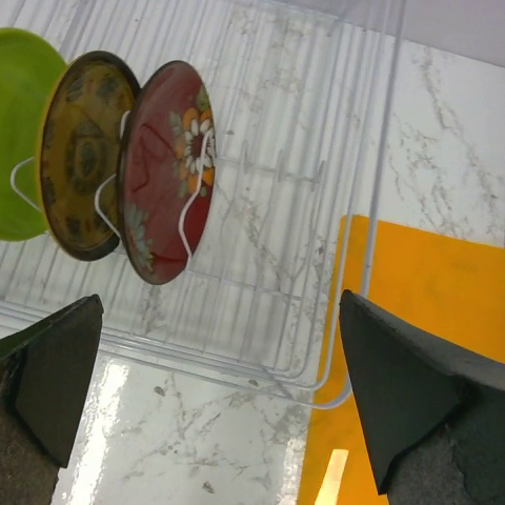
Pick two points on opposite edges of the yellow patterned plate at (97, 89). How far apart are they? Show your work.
Real size ≈ 13.7 cm
Opposite edges: (69, 254), (97, 52)
Size in pixels = √((97 - 69)² + (254 - 52)²) = 204 px
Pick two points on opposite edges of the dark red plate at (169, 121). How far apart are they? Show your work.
Real size ≈ 15.2 cm
Opposite edges: (161, 284), (171, 62)
Size in pixels = √((171 - 161)² + (284 - 62)²) = 222 px
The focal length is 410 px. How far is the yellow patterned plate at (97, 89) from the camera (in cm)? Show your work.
Distance = focal length · real size / size in pixels = 410 · 13.7 / 204 = 27.5 cm
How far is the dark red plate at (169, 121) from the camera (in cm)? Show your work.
Distance = focal length · real size / size in pixels = 410 · 15.2 / 222 = 28.1 cm
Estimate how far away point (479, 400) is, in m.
0.067
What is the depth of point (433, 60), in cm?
45.4
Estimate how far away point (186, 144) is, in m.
0.333
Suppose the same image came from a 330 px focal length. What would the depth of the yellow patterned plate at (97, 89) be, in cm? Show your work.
Distance = focal length · real size / size in pixels = 330 · 13.7 / 204 = 22.2 cm
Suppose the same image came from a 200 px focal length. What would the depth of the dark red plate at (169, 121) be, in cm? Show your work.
Distance = focal length · real size / size in pixels = 200 · 15.2 / 222 = 13.7 cm
